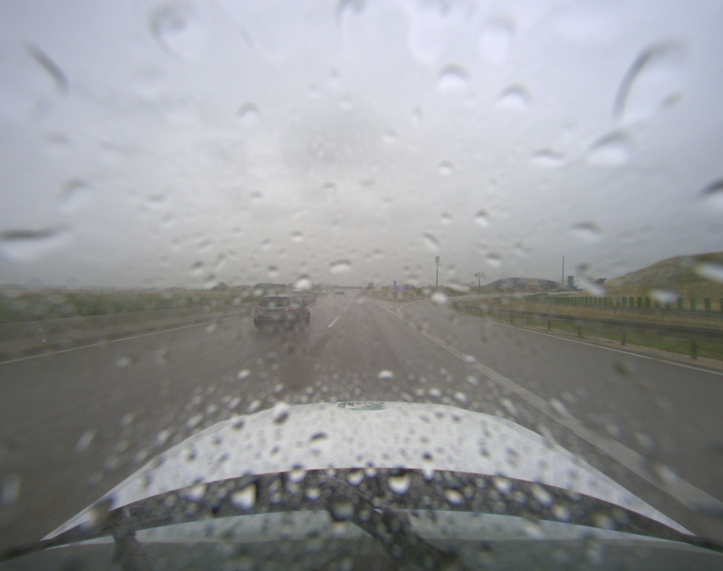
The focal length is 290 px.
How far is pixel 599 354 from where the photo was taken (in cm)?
719

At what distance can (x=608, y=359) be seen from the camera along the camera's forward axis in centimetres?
656

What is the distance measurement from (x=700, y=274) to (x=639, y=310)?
191 feet

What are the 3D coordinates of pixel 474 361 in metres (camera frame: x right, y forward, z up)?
(2.42, 6.25, -1.62)

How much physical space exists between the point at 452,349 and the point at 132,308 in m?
13.7

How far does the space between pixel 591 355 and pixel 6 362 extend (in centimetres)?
1403

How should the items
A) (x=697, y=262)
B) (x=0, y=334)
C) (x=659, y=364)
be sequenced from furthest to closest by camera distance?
(x=697, y=262) → (x=0, y=334) → (x=659, y=364)

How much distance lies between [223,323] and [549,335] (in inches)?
449

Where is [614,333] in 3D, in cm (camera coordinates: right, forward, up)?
(1139, 1320, -212)

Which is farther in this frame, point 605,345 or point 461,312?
point 461,312

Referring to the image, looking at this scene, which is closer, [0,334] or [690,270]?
[0,334]

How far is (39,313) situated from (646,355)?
682 inches

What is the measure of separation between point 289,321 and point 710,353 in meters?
13.3

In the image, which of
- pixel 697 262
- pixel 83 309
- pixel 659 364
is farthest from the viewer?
pixel 697 262

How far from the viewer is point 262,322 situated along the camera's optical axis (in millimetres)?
9819

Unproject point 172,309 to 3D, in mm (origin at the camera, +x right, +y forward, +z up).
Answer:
(-9921, 15032, -1223)

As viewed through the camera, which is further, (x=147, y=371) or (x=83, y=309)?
(x=83, y=309)

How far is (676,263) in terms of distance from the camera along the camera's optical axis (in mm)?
69445

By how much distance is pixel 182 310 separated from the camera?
15.8 metres

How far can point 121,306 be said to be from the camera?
1231 cm

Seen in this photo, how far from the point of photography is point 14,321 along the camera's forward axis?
8.24 m

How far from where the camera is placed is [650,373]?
5368mm

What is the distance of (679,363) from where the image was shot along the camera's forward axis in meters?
6.24
